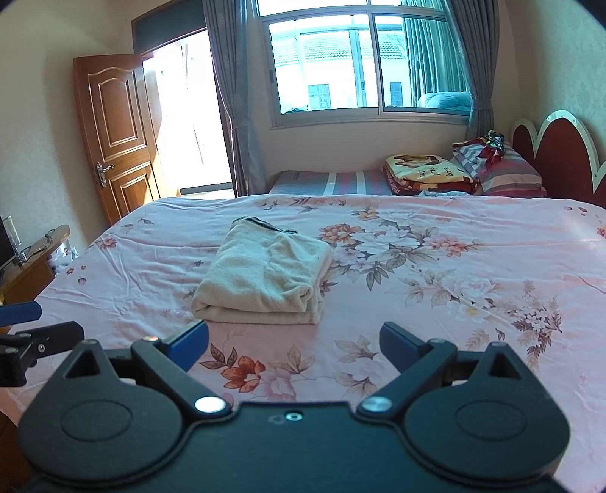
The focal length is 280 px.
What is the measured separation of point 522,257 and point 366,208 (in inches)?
17.02

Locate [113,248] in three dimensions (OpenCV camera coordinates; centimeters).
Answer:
(-50.9, -2.8, 66.6)

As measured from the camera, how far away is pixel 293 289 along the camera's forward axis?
0.402m

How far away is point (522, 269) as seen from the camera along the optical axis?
1.428 feet

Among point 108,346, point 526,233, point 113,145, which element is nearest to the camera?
point 108,346

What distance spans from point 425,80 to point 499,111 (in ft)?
5.071

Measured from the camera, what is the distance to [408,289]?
45.1 cm

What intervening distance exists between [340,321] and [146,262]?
1.587 feet

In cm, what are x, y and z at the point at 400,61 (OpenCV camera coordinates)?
(131.7, -248.4, 274.5)

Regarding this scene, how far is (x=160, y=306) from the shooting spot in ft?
1.571

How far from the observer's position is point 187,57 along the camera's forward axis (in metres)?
3.101

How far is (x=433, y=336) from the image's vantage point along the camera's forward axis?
0.357 metres

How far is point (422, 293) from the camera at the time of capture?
0.435m

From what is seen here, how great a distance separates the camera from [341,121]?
2.024m

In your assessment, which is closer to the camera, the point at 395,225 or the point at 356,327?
the point at 356,327

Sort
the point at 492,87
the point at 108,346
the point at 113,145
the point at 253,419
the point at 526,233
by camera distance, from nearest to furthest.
the point at 253,419
the point at 108,346
the point at 526,233
the point at 492,87
the point at 113,145

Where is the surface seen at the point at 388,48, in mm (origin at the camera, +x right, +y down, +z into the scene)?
(1165, -2650, 2697)

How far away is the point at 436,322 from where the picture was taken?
377 millimetres

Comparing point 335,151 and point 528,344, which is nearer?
point 528,344

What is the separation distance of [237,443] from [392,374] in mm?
318

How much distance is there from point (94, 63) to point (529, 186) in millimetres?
3263

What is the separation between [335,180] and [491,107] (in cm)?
147.7

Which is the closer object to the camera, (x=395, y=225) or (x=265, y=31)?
(x=395, y=225)
